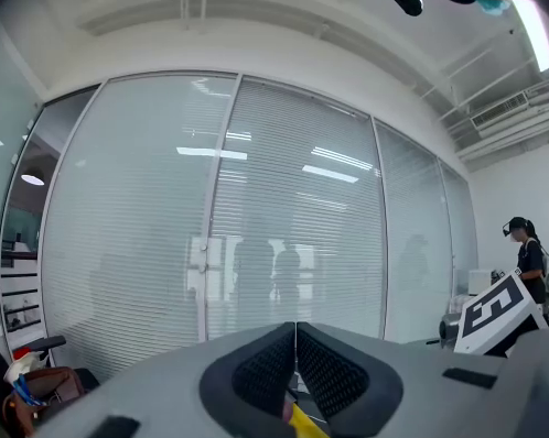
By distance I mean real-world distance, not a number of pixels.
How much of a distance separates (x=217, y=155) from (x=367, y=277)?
1070mm

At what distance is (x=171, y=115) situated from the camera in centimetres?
81.6

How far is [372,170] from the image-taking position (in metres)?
1.027

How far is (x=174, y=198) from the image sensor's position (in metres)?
0.732

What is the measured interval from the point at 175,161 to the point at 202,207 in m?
0.285

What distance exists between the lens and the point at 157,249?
66.8cm

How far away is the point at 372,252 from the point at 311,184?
1.811 feet

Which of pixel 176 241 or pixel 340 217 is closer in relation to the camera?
pixel 176 241

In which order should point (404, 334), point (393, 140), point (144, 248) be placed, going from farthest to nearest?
point (393, 140) → point (404, 334) → point (144, 248)

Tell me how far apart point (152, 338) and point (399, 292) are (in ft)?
4.796

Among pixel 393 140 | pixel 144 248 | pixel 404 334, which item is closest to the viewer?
pixel 144 248

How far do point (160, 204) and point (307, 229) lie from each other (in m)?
0.717

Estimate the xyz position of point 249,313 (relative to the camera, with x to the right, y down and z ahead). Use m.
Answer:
(-0.123, 0.428, 0.688)

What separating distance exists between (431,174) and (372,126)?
2.766 feet

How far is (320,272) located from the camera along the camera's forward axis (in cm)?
79.7

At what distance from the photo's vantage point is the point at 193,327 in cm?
62.7

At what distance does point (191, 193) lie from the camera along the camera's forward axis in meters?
0.754

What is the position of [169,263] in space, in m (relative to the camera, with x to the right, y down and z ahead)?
(-0.472, 0.185, 0.668)

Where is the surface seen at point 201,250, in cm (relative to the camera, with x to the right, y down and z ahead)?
(-32.7, 13.3, 70.6)

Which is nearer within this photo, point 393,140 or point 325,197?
point 325,197

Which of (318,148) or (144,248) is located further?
(318,148)

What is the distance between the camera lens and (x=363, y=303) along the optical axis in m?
0.808

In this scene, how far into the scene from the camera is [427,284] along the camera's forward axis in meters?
0.945
